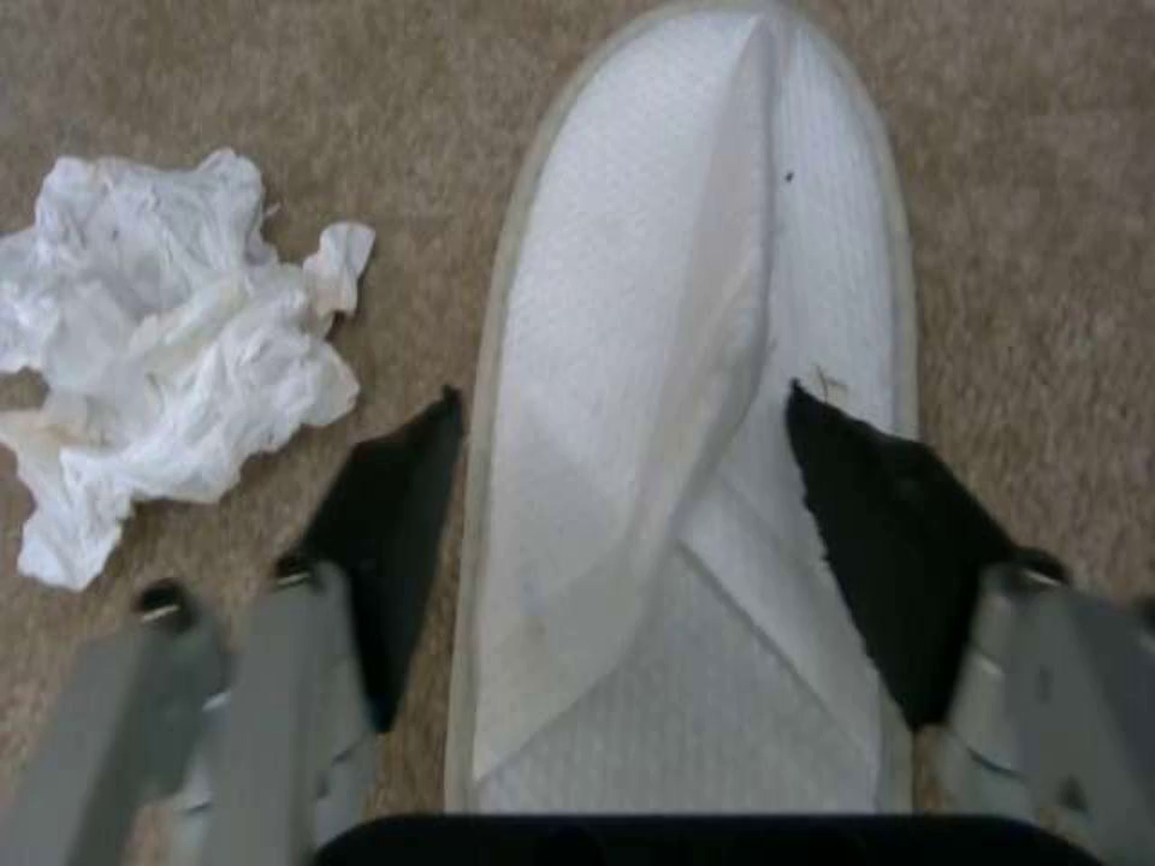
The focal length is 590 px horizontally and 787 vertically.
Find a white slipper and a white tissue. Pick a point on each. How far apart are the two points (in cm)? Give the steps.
White slipper: at (659, 657), depth ≈ 11.9 cm
White tissue: at (182, 356), depth ≈ 15.7 cm
Offset across the image ≈ 13.4 cm
Depth offset = 15.7 - 11.9 = 3.8 cm
Total distance = √(offset across the image² + depth offset²) = √(13.4² + 3.8²) = 13.9 cm
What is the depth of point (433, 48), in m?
0.225
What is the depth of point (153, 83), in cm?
23.4
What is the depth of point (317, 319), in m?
0.171
